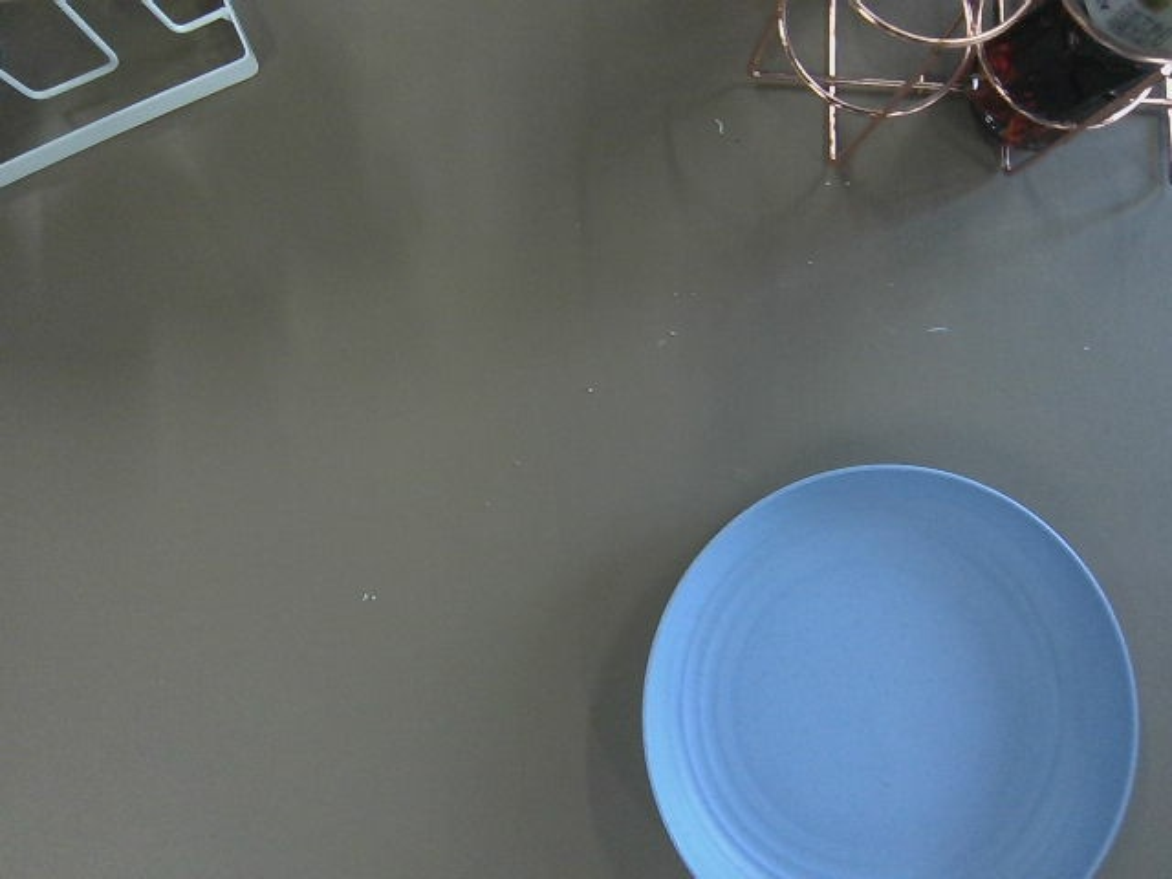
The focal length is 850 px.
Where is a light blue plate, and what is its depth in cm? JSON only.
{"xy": [894, 678], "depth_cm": 39.6}
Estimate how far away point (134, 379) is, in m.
0.41
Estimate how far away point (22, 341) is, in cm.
40.8
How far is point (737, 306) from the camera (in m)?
0.41
